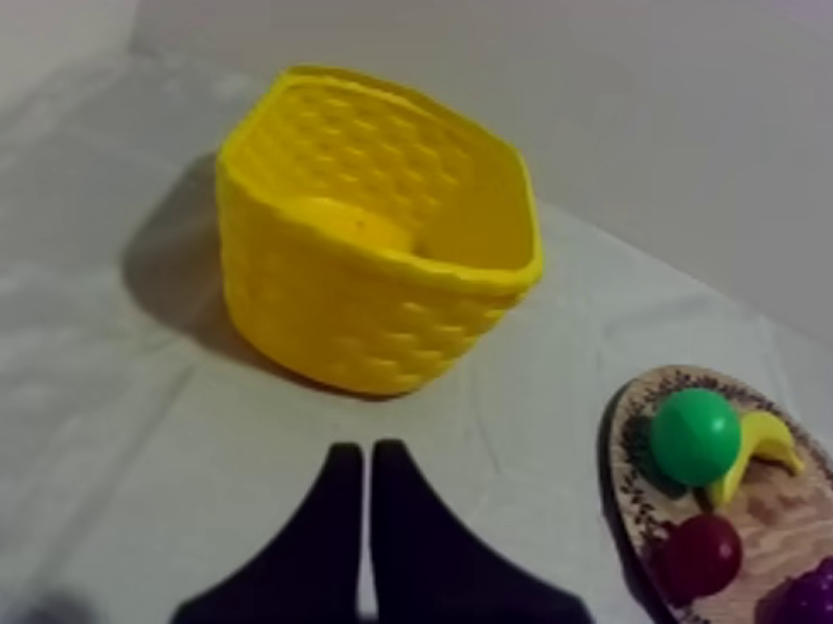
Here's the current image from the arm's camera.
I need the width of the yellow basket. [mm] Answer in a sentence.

The breadth of the yellow basket is about 171mm.

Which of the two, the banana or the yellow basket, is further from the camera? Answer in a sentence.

Of the banana and the yellow basket, the more remote from the camera is the banana.

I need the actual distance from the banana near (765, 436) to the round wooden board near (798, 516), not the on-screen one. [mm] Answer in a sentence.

The real-world distance between the banana near (765, 436) and the round wooden board near (798, 516) is approximately 75mm.

